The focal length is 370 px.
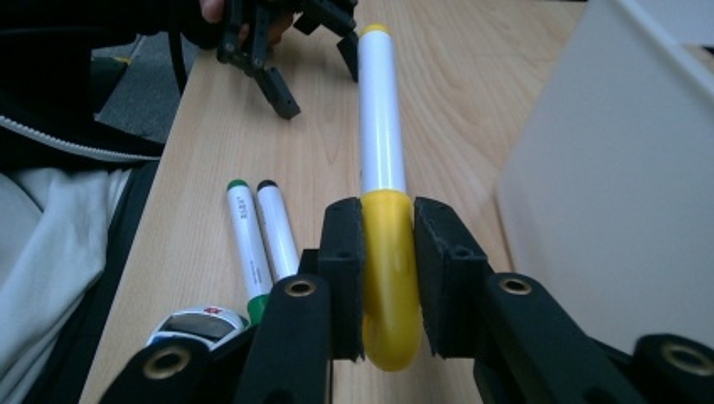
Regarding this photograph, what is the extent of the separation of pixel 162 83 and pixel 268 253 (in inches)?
52.97

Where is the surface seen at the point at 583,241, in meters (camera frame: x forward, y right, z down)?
(0.157, 0.098, 0.017)

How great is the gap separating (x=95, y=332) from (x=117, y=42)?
29.7 cm

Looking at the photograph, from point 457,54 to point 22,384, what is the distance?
433mm

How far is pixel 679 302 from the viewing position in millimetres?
110

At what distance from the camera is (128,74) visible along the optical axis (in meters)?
1.33

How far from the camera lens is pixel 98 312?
23.3cm

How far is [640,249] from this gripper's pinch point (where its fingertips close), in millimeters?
91

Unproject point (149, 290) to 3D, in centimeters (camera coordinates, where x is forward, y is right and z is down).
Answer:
(20.3, -11.6, 4.9)

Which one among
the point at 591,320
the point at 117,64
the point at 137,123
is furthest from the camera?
the point at 117,64

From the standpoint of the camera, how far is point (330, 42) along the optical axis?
387 millimetres

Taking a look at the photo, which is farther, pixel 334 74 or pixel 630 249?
pixel 334 74

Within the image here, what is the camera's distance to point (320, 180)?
0.27m

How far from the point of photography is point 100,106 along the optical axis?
3.899 ft

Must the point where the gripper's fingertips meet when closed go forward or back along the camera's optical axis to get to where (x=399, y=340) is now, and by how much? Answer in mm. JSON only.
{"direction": "back", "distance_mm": 28}

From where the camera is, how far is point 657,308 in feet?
0.39

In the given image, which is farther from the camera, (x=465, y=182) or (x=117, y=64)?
(x=117, y=64)

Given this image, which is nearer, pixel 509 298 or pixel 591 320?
pixel 509 298

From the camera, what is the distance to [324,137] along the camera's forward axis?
0.29 metres

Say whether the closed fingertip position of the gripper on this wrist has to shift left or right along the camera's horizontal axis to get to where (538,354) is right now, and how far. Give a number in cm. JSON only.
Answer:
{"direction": "right", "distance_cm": 1.7}

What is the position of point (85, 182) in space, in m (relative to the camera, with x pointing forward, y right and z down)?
(0.302, -0.225, -0.016)

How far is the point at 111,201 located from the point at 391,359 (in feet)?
1.00

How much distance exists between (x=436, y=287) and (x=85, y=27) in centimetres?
43.0

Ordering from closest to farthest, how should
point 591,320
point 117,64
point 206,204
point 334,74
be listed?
1. point 591,320
2. point 206,204
3. point 334,74
4. point 117,64

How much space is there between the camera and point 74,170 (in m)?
0.32

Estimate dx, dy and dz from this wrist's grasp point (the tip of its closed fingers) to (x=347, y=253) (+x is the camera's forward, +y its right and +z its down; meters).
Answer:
(-0.038, -0.011, 0.004)

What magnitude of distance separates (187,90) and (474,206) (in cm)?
25.7
